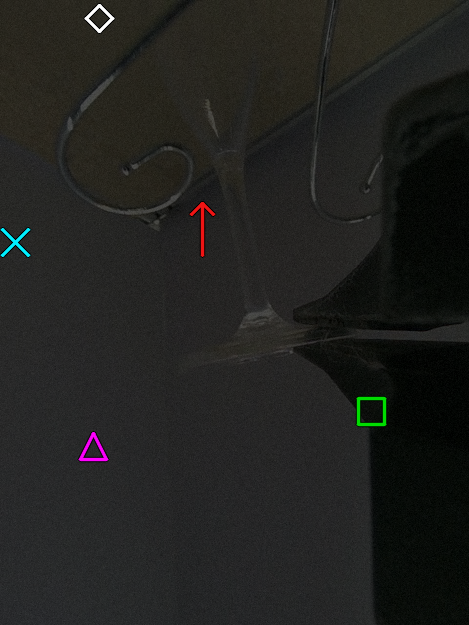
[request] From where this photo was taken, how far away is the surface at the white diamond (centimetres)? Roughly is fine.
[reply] 39 centimeters
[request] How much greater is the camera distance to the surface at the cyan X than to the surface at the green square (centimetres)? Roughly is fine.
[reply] 40 centimeters
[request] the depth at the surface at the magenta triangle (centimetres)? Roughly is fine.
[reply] 46 centimeters
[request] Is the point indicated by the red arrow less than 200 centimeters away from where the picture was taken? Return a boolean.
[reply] true
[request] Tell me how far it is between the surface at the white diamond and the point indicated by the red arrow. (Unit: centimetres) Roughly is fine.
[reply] 31 centimeters
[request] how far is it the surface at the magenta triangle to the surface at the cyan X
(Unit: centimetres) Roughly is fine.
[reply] 27 centimeters
